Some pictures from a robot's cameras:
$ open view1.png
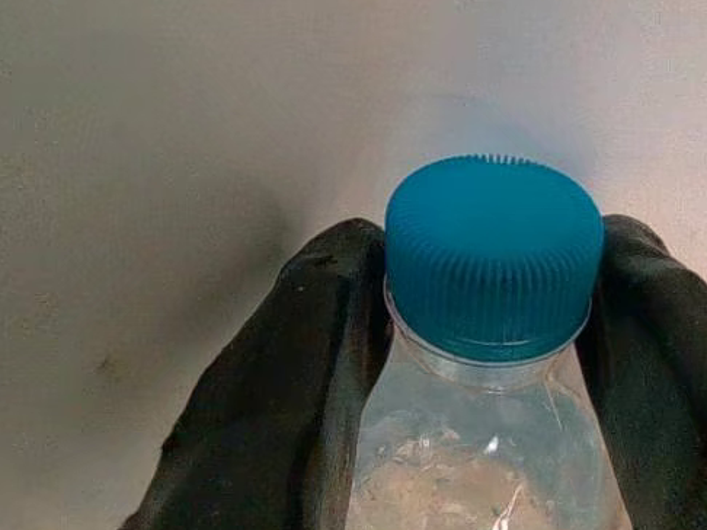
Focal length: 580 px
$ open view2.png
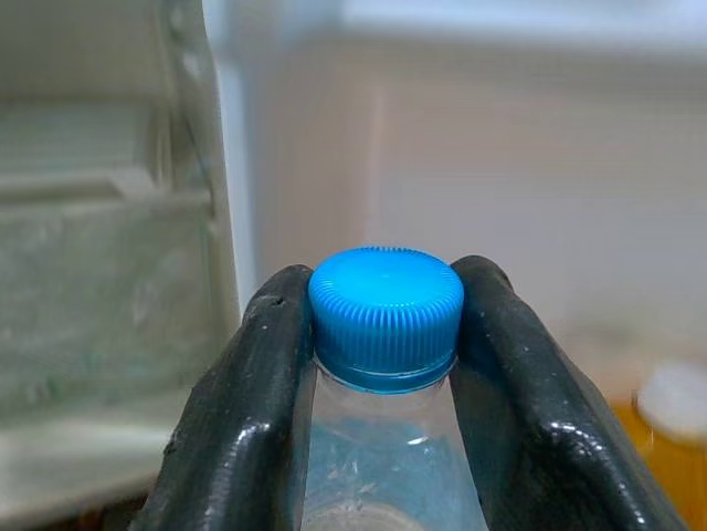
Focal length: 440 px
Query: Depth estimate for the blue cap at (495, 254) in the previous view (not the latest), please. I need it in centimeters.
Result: 7.5 cm.
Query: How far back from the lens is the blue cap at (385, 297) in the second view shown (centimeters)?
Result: 7.9 cm.
